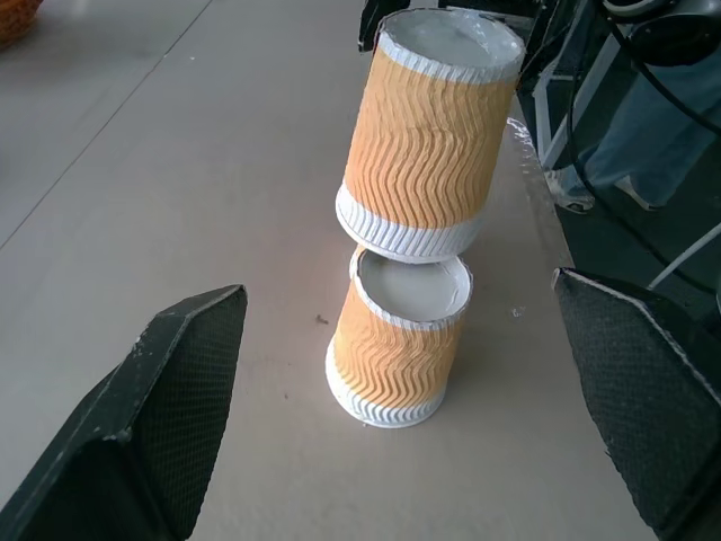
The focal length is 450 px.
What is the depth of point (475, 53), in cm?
15.1
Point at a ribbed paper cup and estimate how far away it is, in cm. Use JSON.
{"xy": [446, 64], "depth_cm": 14.0}
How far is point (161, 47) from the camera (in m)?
0.471
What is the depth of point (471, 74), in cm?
14.2
